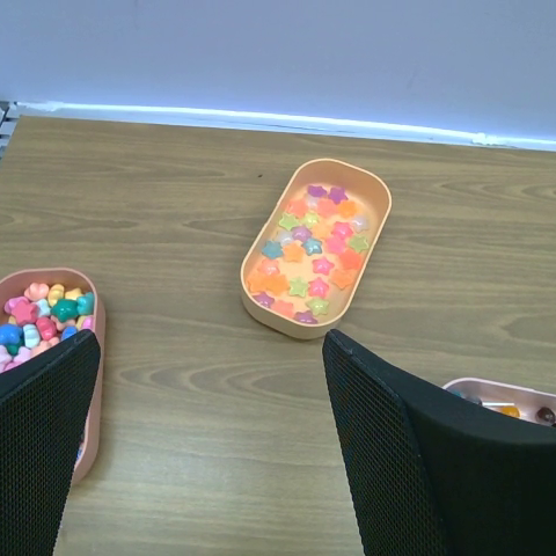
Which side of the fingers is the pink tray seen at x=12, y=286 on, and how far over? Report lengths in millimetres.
192 millimetres to the left
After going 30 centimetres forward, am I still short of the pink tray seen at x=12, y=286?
No
